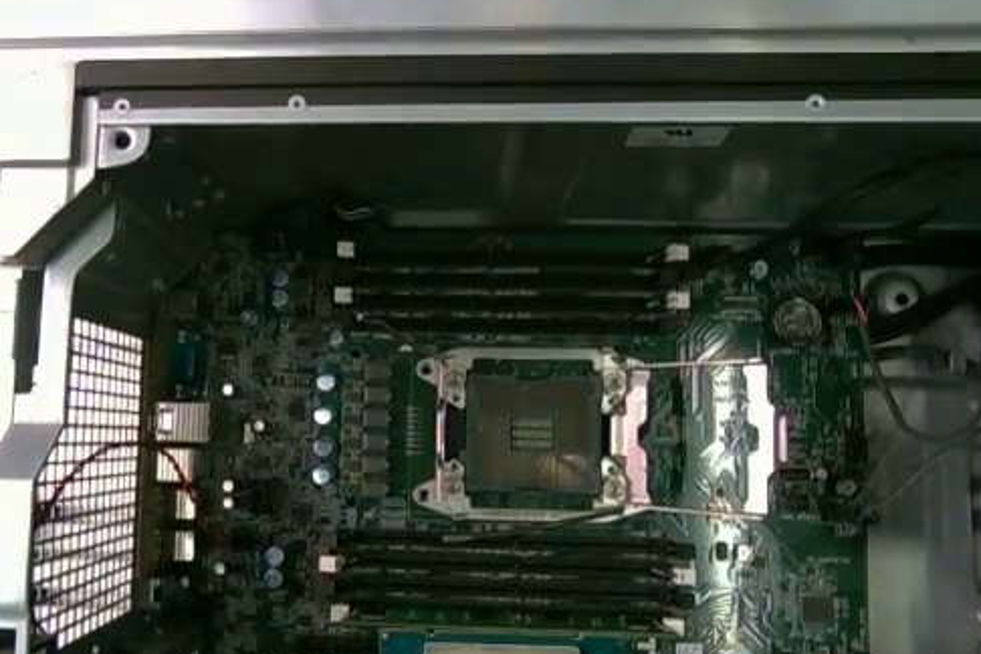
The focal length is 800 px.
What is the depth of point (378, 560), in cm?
34.8
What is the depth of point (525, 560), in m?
0.34
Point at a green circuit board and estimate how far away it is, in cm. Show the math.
Location: (729, 590)
Opposite edges: (206, 527), (862, 537)
Size in pixels = √((862 − 206)² + (537 − 527)²) = 656 px
Actual size ≈ 28.4 cm
Depth = focal length × actual size ÷ size in pixels = 800 × 28.4 ÷ 656 = 34.6 cm
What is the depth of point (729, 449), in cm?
34.4
